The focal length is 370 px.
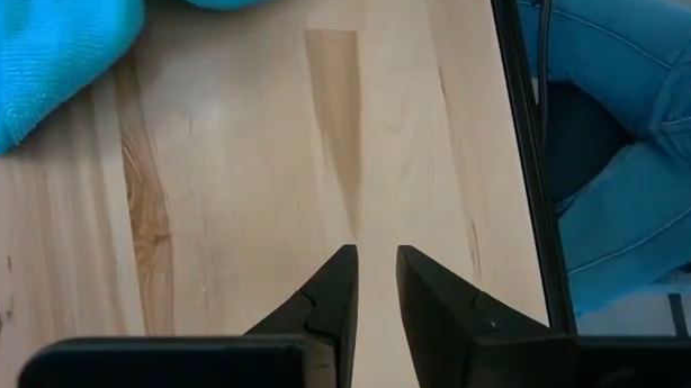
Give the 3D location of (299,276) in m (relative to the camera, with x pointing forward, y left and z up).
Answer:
(0.188, 0.023, -0.042)

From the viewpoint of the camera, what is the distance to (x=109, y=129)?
0.167 metres

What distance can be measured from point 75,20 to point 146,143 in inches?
2.11

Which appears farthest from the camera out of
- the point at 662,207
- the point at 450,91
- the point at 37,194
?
the point at 662,207

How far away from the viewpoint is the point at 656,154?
0.511 metres

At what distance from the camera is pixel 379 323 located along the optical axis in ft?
0.653

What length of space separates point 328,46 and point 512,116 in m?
0.131

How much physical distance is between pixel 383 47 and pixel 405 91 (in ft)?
0.095

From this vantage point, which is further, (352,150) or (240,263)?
(352,150)

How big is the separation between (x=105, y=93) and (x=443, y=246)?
0.631 feet

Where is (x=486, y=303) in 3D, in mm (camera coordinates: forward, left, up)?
(69, -27, -21)

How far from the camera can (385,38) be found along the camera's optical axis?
0.217 m

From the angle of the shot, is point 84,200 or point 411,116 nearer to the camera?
point 84,200

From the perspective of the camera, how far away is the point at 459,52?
0.233 m

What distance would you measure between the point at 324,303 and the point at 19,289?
0.156m

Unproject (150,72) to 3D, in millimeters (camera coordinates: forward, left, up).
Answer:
(175, 93, 58)

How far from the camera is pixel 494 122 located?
0.777ft

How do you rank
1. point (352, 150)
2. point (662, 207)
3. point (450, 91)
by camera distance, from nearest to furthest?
point (352, 150), point (450, 91), point (662, 207)

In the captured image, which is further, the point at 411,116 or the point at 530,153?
the point at 530,153

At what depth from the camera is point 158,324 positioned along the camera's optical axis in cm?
16.5

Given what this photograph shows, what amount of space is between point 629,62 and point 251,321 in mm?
620

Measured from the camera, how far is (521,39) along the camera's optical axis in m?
0.249

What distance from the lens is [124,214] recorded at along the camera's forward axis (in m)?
0.165
